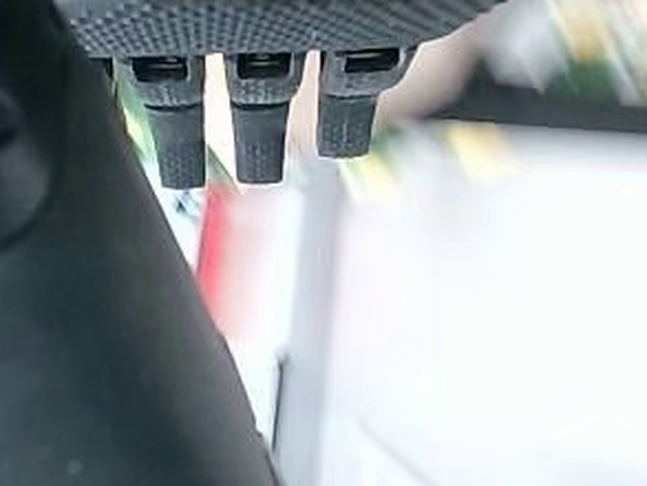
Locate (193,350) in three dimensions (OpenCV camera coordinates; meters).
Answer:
(-0.014, 0.011, 0.069)

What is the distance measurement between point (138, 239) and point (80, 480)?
2.5cm

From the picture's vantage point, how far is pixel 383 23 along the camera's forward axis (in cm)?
7.2

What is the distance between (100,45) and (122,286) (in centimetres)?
2.9

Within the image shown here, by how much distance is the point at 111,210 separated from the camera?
5.9 cm

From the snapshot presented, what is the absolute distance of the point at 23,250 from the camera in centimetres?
5.3

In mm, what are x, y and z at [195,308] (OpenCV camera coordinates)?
(-14, 7, 70)

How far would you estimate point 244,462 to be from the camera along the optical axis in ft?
0.254

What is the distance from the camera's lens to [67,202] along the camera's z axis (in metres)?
0.055

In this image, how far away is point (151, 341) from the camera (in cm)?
6.3

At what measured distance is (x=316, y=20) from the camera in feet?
0.229

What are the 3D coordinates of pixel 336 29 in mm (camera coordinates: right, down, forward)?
(1, -23, 74)

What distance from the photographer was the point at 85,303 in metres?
0.058

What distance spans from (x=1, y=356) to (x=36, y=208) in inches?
0.55

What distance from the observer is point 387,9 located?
0.224 ft
